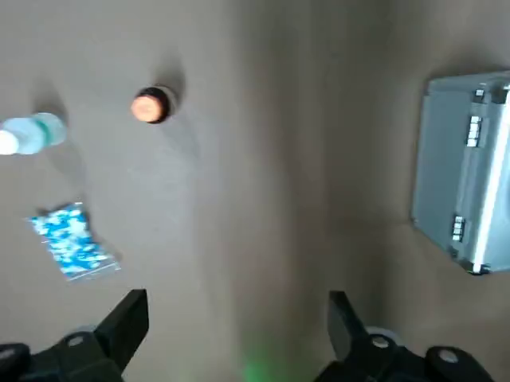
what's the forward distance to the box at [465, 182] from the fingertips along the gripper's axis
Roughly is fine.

Close to 25 centimetres.

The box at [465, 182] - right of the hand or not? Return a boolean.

True

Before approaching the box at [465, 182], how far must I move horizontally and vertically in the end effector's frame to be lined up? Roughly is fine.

The gripper should go 27 centimetres right and 4 centimetres up.

